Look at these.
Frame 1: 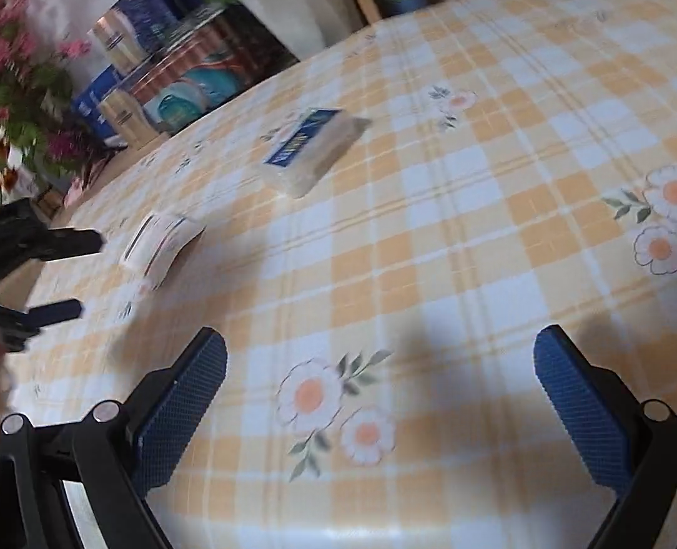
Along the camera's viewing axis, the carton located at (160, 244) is 0.34 m out.
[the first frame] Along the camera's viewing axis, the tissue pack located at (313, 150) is 0.27 m out.
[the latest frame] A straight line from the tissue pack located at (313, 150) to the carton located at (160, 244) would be 0.18 m long.
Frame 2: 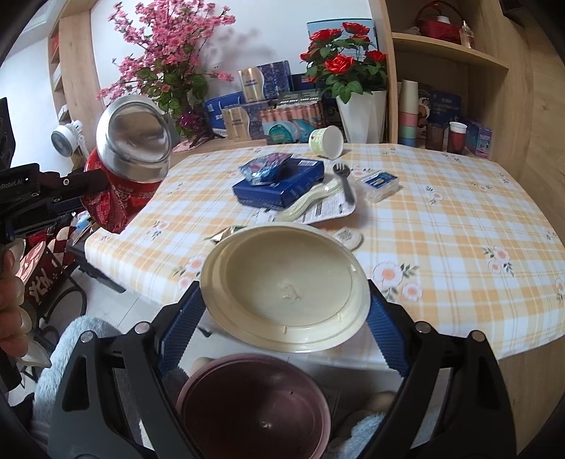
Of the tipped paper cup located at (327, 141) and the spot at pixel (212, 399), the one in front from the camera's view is the spot at pixel (212, 399).
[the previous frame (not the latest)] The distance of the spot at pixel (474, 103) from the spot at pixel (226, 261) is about 0.22 m.
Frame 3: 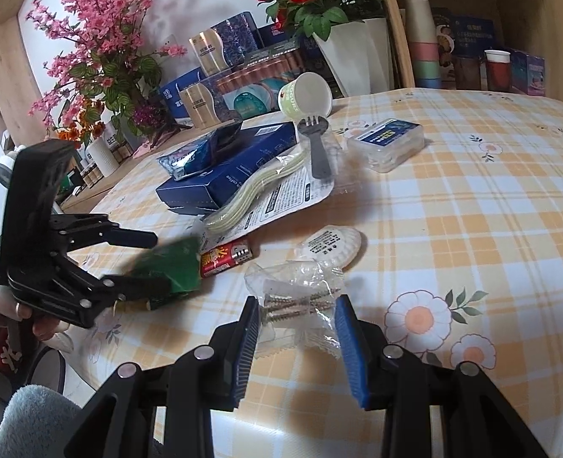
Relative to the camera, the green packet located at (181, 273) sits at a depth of 0.20 m.
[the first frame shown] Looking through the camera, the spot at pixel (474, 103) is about 0.25 m away.
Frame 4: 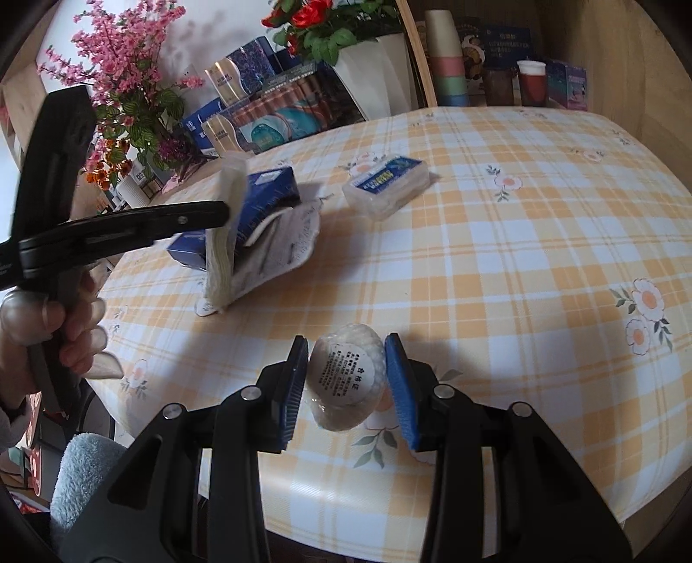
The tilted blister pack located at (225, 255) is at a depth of 0.20 m.
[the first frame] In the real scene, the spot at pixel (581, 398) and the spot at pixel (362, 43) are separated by 0.49 m, point to point.
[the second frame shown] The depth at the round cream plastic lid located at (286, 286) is 0.12 m.
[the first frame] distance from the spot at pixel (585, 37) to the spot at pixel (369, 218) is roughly 0.26 m
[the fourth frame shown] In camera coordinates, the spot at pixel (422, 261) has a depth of 0.19 m.
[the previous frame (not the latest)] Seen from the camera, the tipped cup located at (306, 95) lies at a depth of 0.38 m.
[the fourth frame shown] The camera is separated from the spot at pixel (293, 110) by 0.47 m.
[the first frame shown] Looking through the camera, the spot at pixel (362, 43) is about 0.43 m away.
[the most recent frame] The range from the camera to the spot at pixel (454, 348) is 0.14 m.
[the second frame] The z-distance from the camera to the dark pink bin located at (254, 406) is 0.40 m.
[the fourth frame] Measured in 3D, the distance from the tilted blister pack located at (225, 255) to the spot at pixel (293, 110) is 0.44 m.
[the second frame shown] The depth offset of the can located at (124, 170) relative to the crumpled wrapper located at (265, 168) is -0.28 m.
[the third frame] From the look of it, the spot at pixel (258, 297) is 0.13 m from the camera.
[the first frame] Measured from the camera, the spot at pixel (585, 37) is 0.24 m away.
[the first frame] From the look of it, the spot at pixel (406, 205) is 0.23 m from the camera.
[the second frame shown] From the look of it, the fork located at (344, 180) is 0.33 m from the camera.
